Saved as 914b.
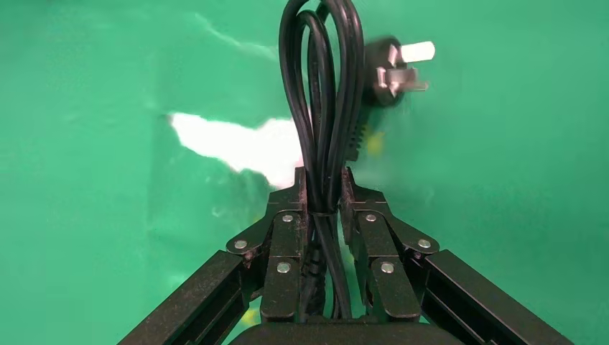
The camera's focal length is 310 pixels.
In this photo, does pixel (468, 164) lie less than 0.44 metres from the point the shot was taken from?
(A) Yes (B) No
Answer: A
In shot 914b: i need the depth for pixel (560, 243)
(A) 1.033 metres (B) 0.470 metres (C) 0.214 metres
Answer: C
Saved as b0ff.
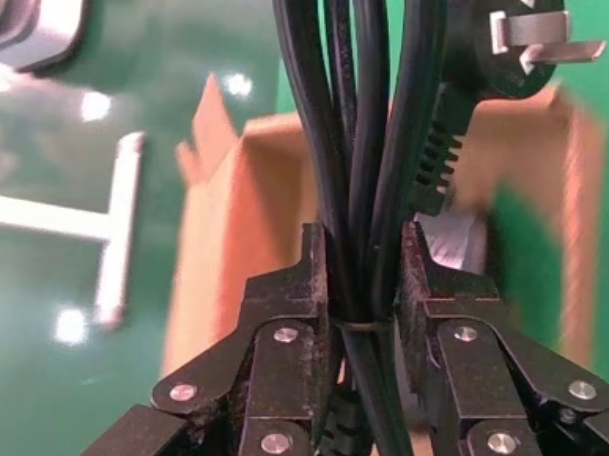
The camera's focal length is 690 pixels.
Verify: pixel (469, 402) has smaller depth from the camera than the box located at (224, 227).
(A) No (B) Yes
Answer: B
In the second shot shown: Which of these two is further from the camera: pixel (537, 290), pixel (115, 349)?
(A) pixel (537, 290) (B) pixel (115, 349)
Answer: B
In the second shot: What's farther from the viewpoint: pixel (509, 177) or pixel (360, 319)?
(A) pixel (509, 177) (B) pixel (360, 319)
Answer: A
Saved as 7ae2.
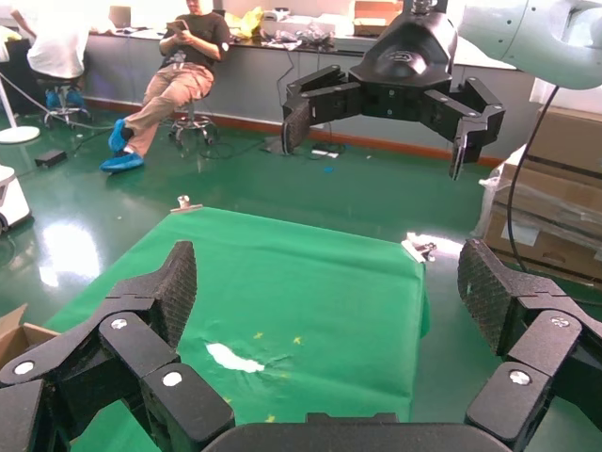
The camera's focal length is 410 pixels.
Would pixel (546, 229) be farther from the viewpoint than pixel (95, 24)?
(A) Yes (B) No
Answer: B
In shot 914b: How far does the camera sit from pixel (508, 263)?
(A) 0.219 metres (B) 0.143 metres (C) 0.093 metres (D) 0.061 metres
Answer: A
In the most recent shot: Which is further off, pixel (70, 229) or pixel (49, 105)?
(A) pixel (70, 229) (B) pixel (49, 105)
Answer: B
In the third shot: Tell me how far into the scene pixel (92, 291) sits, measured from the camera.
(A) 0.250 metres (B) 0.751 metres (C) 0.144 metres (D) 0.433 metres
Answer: B
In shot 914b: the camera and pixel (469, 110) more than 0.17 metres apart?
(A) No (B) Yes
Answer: B
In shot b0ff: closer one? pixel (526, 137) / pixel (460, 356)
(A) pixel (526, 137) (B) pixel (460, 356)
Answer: B
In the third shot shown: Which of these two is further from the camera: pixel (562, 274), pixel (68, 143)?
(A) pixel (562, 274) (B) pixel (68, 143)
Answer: B
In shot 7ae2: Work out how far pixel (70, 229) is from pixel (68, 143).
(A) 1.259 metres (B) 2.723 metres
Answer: A
